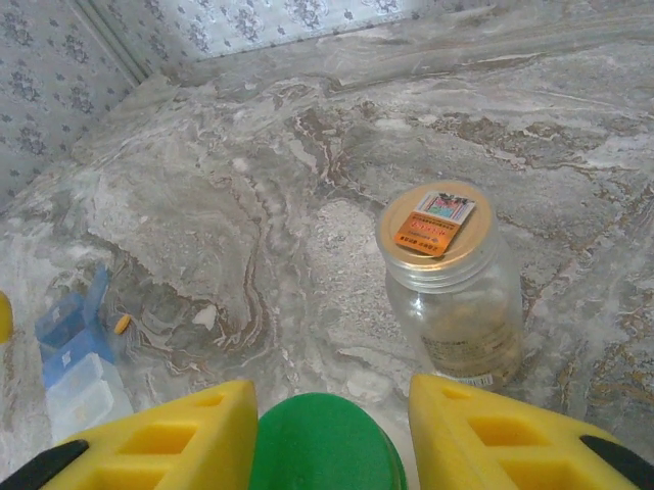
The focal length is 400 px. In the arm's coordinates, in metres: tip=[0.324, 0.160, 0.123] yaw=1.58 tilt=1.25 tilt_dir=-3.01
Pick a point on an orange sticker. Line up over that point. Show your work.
Orange sticker: at (428, 234)
Going straight down, the gripper lands at: (332, 396)
Error right in the picture ≈ 0.031 m
Error up in the picture ≈ 0.052 m
Picture right, in the arm's axes = (cos(yaw), sin(yaw)) = (cos(1.58), sin(1.58)) = (-0.009, 1.000)
Picture up, in the arm's axes = (-sin(yaw), cos(yaw)) = (-1.000, -0.009)
Move = error right × picture right + error up × picture up = 0.031 × (-0.009, 1.000) + 0.052 × (-1.000, -0.009) = (-0.052, 0.031) m
Goal = tip + move = (0.324, 0.160) + (-0.052, 0.031) = (0.272, 0.191) m
Distance to move = √((-0.052)² + 0.031²) = 0.061 m
Already lined up (within 0.02 m)? 0.061 ≥ 0.02, so no
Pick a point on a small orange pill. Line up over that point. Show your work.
Small orange pill: at (123, 324)
Going straight down, the gripper lands at: (332, 396)
Error right in the picture ≈ -0.210 m
Error up in the picture ≈ 0.137 m
Picture right, in the arm's axes = (cos(yaw), sin(yaw)) = (cos(1.58), sin(1.58)) = (-0.009, 1.000)
Picture up, in the arm's axes = (-sin(yaw), cos(yaw)) = (-1.000, -0.009)
Move = error right × picture right + error up × picture up = -0.210 × (-0.009, 1.000) + 0.137 × (-1.000, -0.009) = (-0.135, -0.211) m
Goal = tip + move = (0.324, 0.160) + (-0.135, -0.211) = (0.189, -0.051) m
Distance to move = √((-0.135)² + (-0.211)²) = 0.250 m
Already lined up (within 0.02 m)? 0.250 ≥ 0.02, so no
